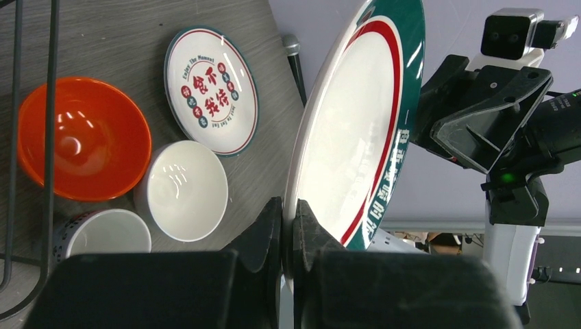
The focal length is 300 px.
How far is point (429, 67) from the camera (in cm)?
63.2
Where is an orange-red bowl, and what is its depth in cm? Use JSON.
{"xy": [101, 129], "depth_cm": 29.5}
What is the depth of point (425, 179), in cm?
78.3
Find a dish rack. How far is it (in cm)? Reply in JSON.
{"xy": [43, 263], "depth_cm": 18.1}
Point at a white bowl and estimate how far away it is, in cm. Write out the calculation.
Pixel: (180, 193)
Endpoints: (164, 232), (206, 148)
Size in the image = √((206 − 164)² + (232 − 148)²) = 94 px
Real size ≈ 11.2 cm
Distance from the camera = focal length × real size / size in the image = 300 × 11.2 / 94 = 35.7 cm
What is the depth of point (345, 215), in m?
0.214
